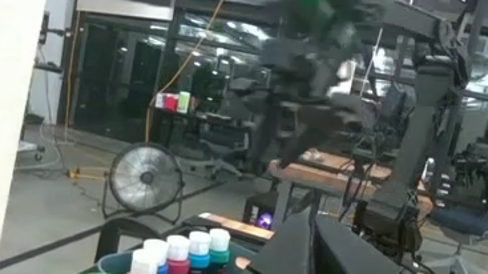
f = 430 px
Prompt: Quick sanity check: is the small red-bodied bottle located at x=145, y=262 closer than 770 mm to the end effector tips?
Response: Yes.

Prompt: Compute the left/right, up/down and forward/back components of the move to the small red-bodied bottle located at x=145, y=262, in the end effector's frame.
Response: Left by 150 mm, then down by 197 mm, then forward by 284 mm.

